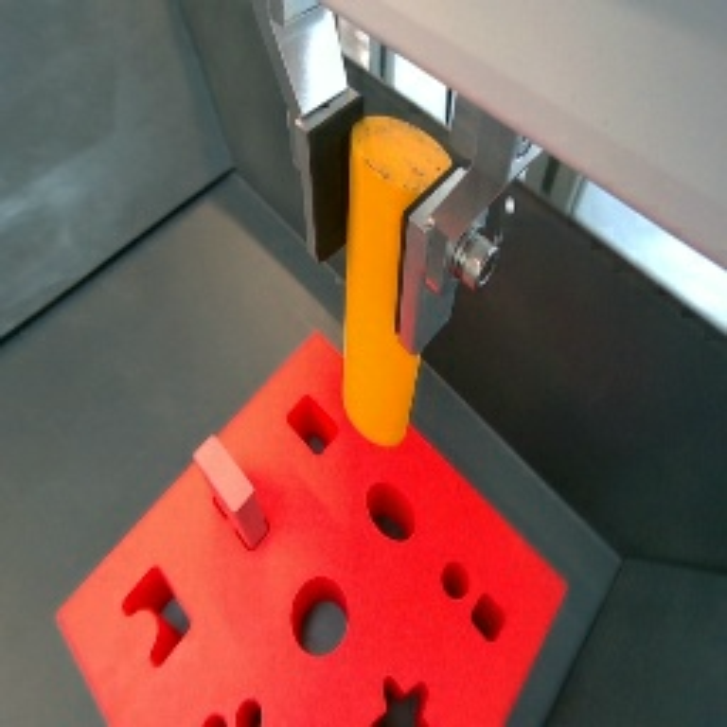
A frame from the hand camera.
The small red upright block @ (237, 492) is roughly 2.3 centimeters across.
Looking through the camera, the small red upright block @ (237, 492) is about 25.5 centimeters away.
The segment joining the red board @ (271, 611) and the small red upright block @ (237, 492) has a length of 6.6 centimeters.
